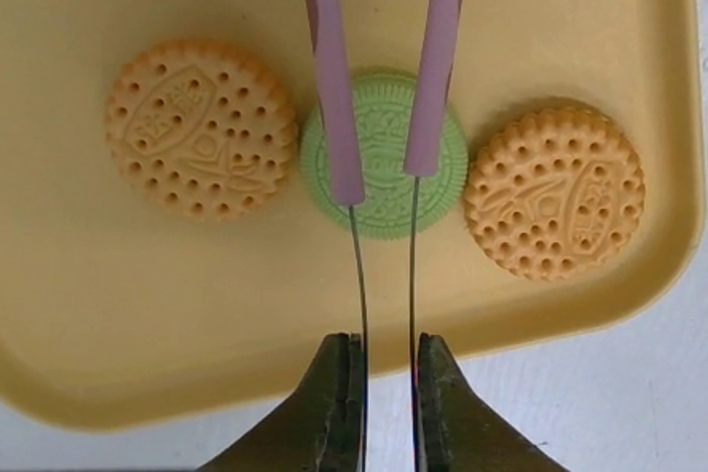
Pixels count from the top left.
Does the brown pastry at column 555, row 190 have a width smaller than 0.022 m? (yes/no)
No
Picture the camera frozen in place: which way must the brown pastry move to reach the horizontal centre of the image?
Left
